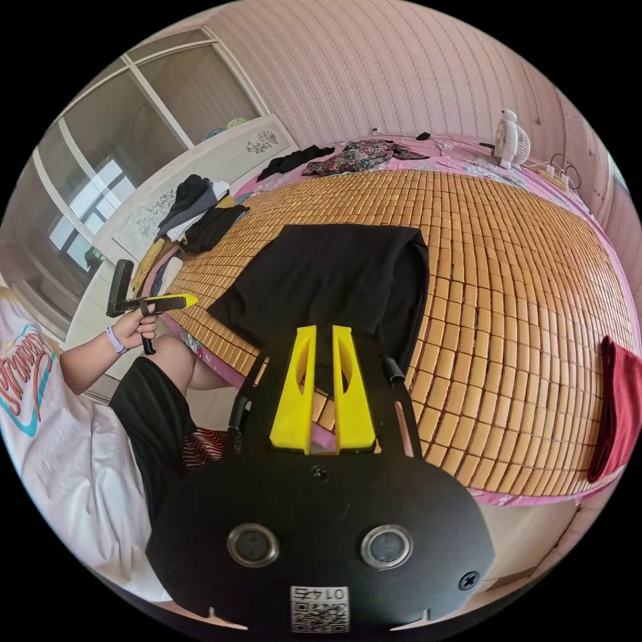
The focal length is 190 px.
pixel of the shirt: [328, 273]
